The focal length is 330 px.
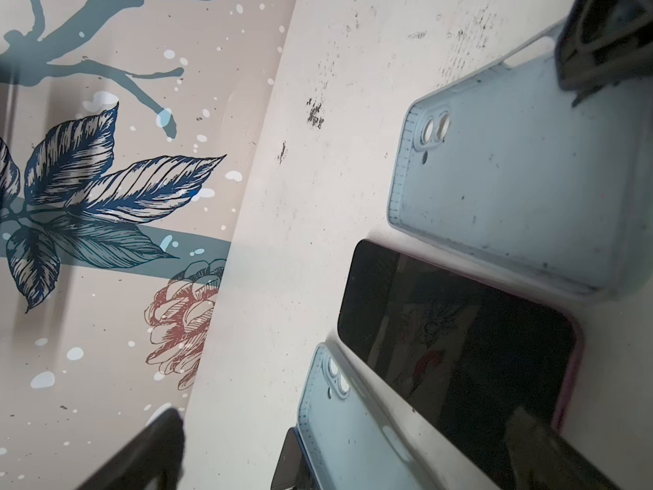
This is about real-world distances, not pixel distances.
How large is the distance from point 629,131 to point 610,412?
87 millimetres

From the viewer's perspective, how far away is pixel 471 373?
149 mm

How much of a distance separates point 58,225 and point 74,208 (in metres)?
0.03

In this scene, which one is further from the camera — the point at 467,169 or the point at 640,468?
the point at 467,169

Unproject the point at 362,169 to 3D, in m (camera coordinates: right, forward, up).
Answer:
(0.030, 0.270, 0.058)

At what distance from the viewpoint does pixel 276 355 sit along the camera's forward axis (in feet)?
1.17

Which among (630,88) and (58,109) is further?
(58,109)

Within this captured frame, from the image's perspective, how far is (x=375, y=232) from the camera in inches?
9.49

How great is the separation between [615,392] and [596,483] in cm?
6.3

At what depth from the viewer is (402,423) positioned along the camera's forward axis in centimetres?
18.8

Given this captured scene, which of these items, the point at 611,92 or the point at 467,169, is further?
the point at 467,169

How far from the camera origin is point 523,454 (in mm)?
85

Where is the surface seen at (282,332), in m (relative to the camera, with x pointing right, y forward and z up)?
(-0.045, 0.350, -0.084)

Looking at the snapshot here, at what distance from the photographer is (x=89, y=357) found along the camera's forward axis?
60.7cm

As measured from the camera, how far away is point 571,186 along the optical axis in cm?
9.8

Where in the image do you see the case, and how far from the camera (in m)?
(527, 177), 0.114 m

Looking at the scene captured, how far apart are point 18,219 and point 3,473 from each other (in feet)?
1.41

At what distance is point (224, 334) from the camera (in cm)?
54.3
